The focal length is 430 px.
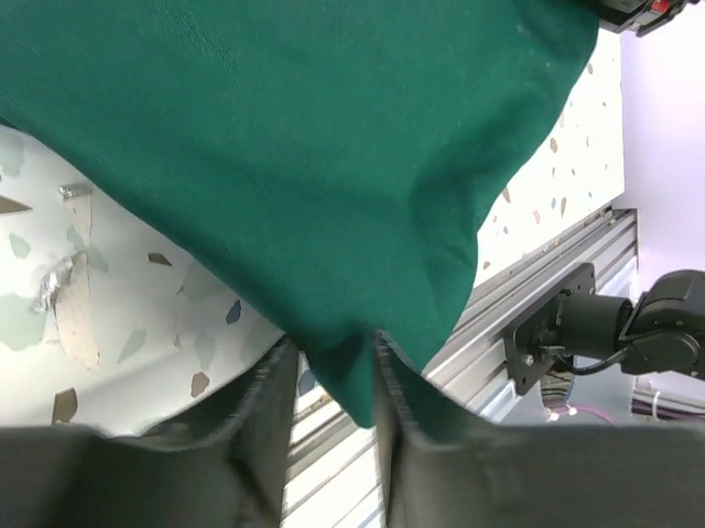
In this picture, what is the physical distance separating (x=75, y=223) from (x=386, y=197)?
12.2cm

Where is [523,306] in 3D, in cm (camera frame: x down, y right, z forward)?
(3.6, 15.3, 39.9)

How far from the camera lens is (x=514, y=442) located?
3.3cm

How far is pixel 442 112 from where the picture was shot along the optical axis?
0.725 feet

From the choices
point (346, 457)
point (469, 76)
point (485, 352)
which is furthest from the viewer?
point (485, 352)

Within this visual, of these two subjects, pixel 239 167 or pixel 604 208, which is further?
pixel 604 208

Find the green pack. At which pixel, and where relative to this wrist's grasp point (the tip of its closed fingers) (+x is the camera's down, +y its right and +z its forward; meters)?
(331, 143), offset (-0.076, -0.004, 0.029)

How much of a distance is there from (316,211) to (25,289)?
0.344 feet

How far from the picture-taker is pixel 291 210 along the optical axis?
0.530ft

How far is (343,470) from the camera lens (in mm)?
254

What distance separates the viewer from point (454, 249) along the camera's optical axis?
0.683ft

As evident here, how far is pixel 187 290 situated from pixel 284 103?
8.8cm

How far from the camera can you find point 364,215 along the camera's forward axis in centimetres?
18.2

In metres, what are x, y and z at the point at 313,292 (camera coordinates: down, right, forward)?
(0.009, -0.017, 0.158)

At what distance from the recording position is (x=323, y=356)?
0.529 feet

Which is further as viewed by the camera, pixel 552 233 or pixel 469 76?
pixel 552 233

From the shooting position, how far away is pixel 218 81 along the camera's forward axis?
14.6cm

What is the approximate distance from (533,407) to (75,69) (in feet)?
1.439
